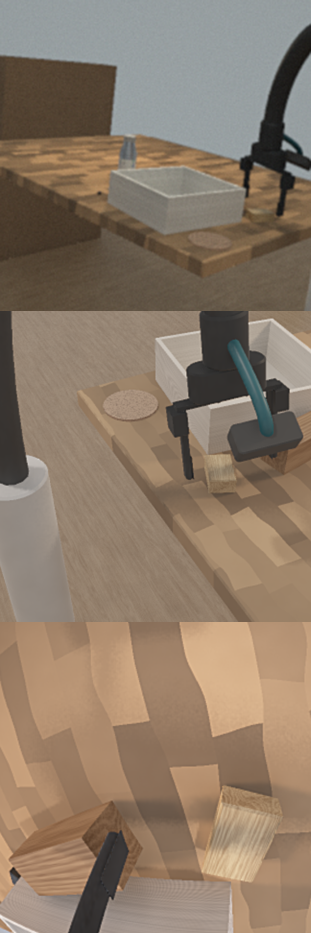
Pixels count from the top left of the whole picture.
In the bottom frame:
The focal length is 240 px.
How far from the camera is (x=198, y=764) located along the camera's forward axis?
0.13 meters

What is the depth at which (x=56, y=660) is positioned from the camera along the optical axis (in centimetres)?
13.4

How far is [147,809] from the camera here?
158 mm

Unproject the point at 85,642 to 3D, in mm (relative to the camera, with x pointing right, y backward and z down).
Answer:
(-46, -124, -78)

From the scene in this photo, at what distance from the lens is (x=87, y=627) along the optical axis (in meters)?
0.12

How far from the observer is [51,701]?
0.15 metres

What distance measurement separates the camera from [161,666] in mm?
117

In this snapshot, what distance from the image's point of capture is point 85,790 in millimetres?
168

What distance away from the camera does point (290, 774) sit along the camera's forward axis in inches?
4.64

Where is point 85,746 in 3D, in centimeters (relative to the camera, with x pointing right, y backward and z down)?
(-4.6, -15.2, -2.0)

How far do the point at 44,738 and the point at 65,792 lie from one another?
42 mm

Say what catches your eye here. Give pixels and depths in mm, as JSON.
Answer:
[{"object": "block", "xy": [241, 834], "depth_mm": 119}]
